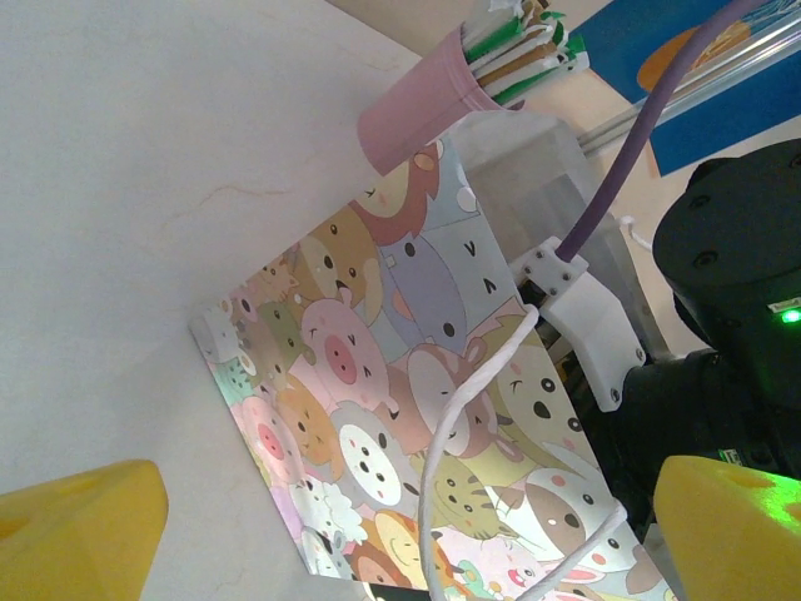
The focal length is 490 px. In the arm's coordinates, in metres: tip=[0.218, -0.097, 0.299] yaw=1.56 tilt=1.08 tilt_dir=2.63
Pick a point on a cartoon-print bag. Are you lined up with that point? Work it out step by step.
Cartoon-print bag: at (363, 363)
Where the gripper would land, going straight down: (87, 517)
Gap right in the picture ≈ 0.070 m
Gap up in the picture ≈ 0.066 m
Picture right, in the arm's axes = (cos(yaw), sin(yaw)) = (cos(1.56), sin(1.56)) = (0.011, 1.000)
Picture up, in the arm's axes = (-sin(yaw), cos(yaw)) = (-1.000, 0.011)
Move = gap right · picture right + gap up · picture up = 0.070 · (0.011, 1.000) + 0.066 · (-1.000, 0.011) = (-0.065, 0.071) m
Goal = tip + move = (0.218, -0.097) + (-0.065, 0.071) = (0.153, -0.026) m
Distance to move = √((-0.065)² + 0.071²) = 0.096 m
Lined up (within 0.02 m)? 0.096 ≥ 0.02, so no
